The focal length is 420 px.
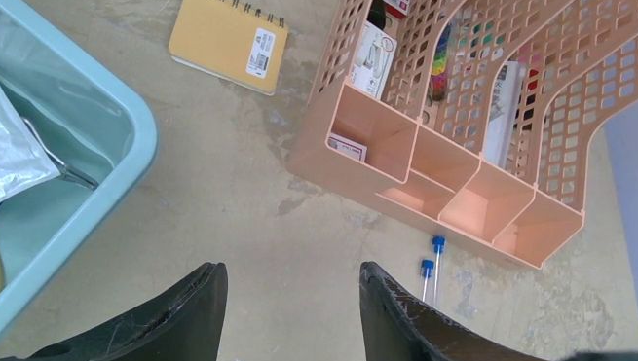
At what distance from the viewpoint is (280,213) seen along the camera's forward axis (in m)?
0.41

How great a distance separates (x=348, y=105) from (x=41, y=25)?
0.24m

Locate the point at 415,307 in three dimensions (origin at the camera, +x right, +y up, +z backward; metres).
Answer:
(0.023, -0.030, -0.098)

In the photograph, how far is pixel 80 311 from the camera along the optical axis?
314mm

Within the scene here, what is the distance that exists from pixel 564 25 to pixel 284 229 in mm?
407

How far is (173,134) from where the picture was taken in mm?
376

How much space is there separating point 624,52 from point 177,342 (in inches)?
23.63

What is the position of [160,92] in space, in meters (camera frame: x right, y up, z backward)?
(-0.143, 0.079, -0.378)

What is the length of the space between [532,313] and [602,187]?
0.857 ft

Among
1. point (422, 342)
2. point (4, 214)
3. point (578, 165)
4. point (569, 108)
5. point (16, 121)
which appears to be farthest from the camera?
point (569, 108)

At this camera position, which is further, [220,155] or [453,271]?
[453,271]

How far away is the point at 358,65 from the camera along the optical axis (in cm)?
43.3

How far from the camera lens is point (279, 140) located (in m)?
0.42

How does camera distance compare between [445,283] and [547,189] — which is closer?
[445,283]

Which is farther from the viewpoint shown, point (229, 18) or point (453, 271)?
point (453, 271)

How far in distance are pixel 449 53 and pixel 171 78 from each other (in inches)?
12.78

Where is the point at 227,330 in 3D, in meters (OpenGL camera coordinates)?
(-0.080, -0.132, -0.360)

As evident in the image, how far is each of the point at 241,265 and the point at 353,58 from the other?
21.0 centimetres

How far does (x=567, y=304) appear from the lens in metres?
0.56

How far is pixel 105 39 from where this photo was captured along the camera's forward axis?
36.7cm

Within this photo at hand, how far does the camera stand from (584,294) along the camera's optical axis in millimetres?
582

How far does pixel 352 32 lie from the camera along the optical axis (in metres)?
0.40

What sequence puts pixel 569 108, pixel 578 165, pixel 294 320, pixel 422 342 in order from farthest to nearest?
pixel 569 108
pixel 578 165
pixel 294 320
pixel 422 342
